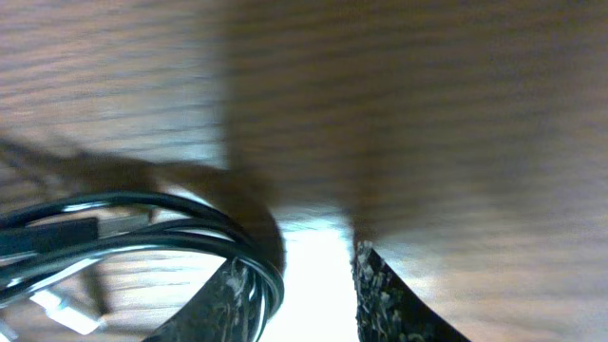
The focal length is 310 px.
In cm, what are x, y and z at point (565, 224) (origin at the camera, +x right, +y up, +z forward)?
(8.1, -1.7, 9.4)

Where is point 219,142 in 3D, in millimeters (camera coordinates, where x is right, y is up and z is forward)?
(-23, 8, 87)

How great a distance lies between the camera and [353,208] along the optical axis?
0.308ft

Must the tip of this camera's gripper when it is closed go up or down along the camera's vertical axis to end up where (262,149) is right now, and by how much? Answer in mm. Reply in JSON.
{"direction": "up", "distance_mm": 41}

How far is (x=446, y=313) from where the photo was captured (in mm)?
107

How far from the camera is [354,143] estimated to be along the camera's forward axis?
86mm

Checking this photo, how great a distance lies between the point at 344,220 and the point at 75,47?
8.8cm

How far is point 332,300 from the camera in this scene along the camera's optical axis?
107 millimetres

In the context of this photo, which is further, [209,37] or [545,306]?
[545,306]

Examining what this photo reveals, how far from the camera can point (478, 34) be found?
2.98 inches

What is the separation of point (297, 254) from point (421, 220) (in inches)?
1.58

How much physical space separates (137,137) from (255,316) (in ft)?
0.21

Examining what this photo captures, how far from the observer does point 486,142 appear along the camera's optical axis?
0.279 ft

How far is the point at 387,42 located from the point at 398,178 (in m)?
0.04

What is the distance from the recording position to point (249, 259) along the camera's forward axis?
0.288 ft

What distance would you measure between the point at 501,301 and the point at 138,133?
129 millimetres

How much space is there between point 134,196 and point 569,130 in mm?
123

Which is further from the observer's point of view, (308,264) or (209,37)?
(308,264)

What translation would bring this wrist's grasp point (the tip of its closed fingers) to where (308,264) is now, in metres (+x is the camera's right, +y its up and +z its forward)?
(0.003, 0.004, 0.007)

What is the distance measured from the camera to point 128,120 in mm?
86

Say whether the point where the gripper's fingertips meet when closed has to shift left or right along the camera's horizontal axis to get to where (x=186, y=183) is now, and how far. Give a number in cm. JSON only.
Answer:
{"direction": "left", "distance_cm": 3.4}

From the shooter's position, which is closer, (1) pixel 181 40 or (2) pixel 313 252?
(1) pixel 181 40

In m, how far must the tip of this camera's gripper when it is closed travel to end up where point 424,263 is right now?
0.04

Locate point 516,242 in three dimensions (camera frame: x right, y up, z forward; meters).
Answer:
(0.068, -0.023, 0.096)

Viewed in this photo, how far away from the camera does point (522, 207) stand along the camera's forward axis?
0.09 m
